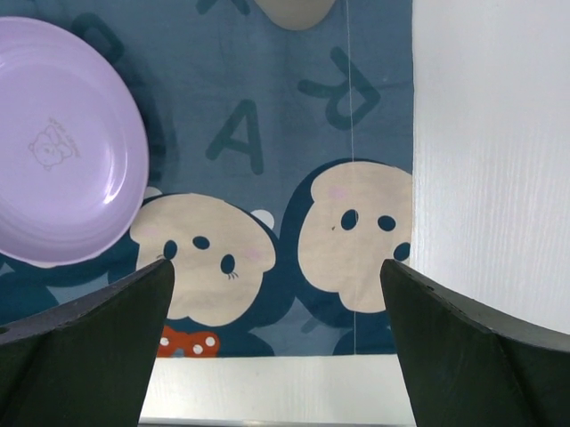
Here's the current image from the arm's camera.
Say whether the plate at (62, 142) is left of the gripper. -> Yes.
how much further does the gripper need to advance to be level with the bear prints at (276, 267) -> 9.1 cm or so.
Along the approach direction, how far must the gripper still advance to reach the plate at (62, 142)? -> Looks like 16.6 cm.
